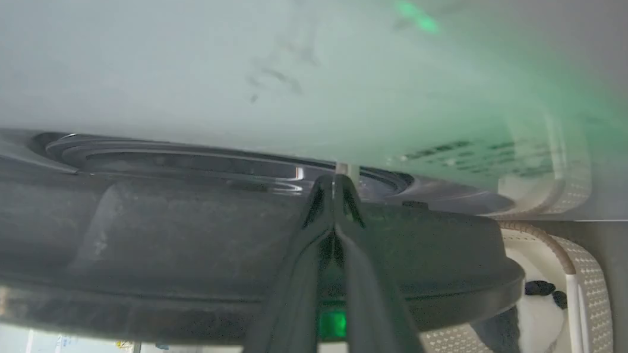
| real distance the spot at pixel (x=599, y=334) to the spot at pixel (x=554, y=275) | 97 millimeters. |
| Euclidean the spot at pixel (x=546, y=256)–the spot at pixel (x=598, y=257) | 75 millimeters. |
| the spot at pixel (x=554, y=275) camera depth | 389 millimeters. |
| real distance the spot at pixel (x=554, y=258) to the spot at pixel (x=581, y=264) | 67 millimeters. |
| less depth (the spot at pixel (x=546, y=256) vs the spot at pixel (x=581, y=264)) | The spot at pixel (x=581, y=264). |
| more remote of the spot at pixel (x=599, y=334) and the spot at pixel (x=554, y=258) | The spot at pixel (x=554, y=258). |
